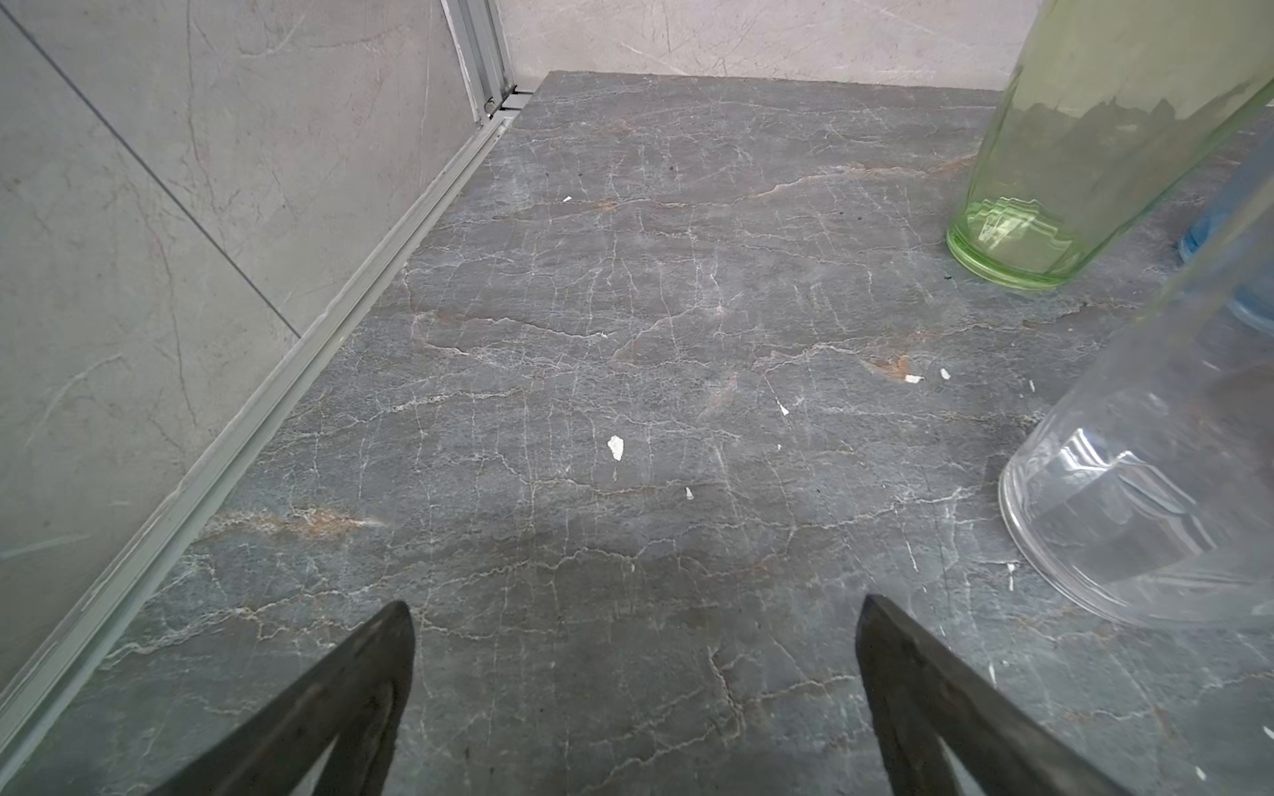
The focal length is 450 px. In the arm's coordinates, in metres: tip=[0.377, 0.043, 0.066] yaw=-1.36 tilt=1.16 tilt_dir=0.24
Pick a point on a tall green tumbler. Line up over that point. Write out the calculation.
Tall green tumbler: at (1138, 78)
Spot straight below the gripper: (642, 679)
Error right in the picture ≈ 0.179 m
Error up in the picture ≈ 0.150 m
Picture right, in the arm's axes = (cos(yaw), sin(yaw)) = (cos(-1.36), sin(-1.36)) = (0.209, -0.978)
Picture up, in the arm's axes = (-sin(yaw), cos(yaw)) = (0.978, 0.209)
Move = error right · picture right + error up · picture up = 0.179 · (0.209, -0.978) + 0.150 · (0.978, 0.209) = (0.184, -0.144) m
New position = tip + move = (0.377, 0.043) + (0.184, -0.144) = (0.561, -0.101) m
Distance to move = √(0.184² + (-0.144)²) = 0.234 m
Lined up before moving (within 0.02 m)? 0.234 ≥ 0.02, so no
